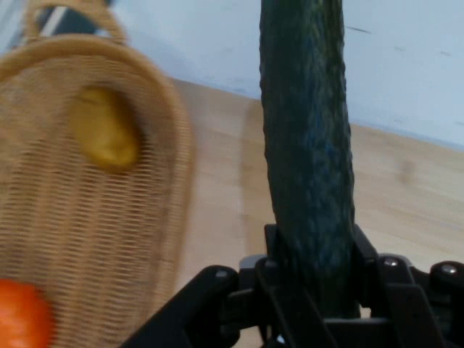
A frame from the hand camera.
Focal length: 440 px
Does the yellow-brown potato have a width larger than 0.03 m? (yes/no) yes
What's your best estimate of how long the yellow-brown potato is? (in meters) 0.087
What's the length of the vector from the yellow-brown potato at pixel (x=106, y=135) to the woven basket at pixel (x=156, y=238)? (in meters) 0.107
How far is the white worktop at pixel (x=407, y=64) to the orange-red tomato at pixel (x=22, y=315)? (in meters) 0.427
